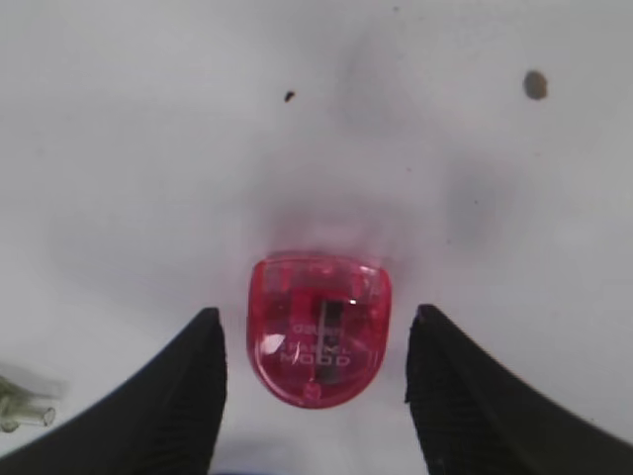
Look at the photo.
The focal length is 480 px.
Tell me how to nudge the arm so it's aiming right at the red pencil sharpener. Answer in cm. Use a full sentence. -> Lining up the fingers on the red pencil sharpener means moving them 0.1 cm right and 0.2 cm down.
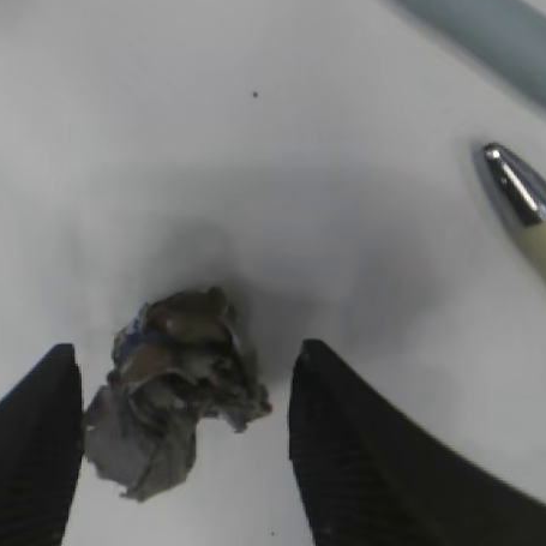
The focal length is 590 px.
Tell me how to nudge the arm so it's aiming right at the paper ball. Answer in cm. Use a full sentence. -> Lining up the fingers on the paper ball means moving them 0.2 cm left and 0.2 cm down.
